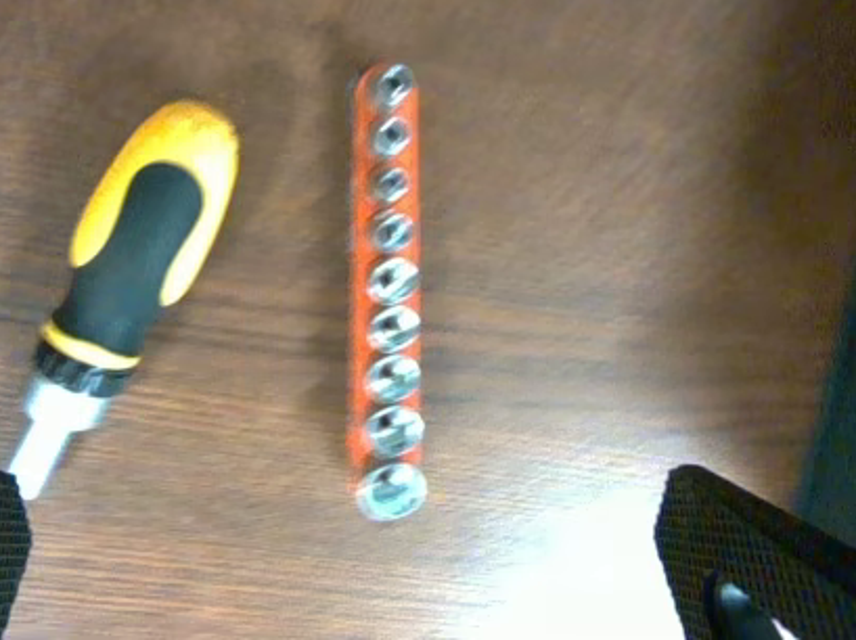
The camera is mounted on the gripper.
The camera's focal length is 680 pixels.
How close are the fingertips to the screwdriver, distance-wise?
89 mm

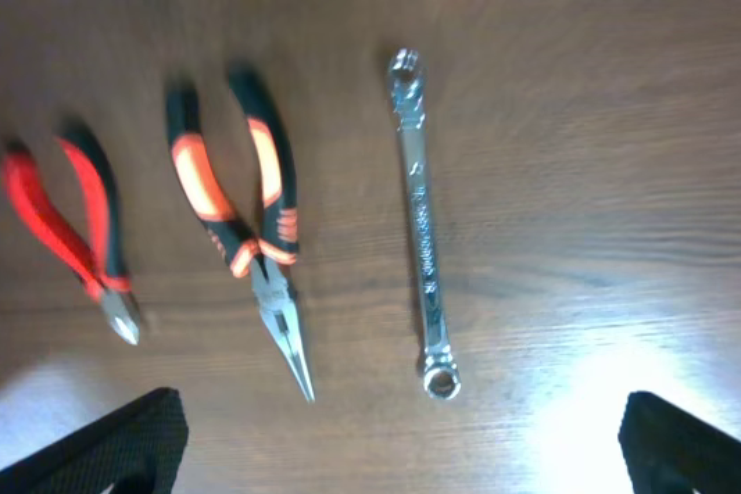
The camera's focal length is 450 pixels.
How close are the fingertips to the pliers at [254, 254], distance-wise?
146 mm

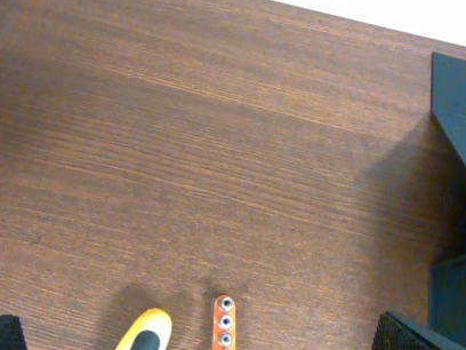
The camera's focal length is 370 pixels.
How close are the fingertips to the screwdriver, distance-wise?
169 mm

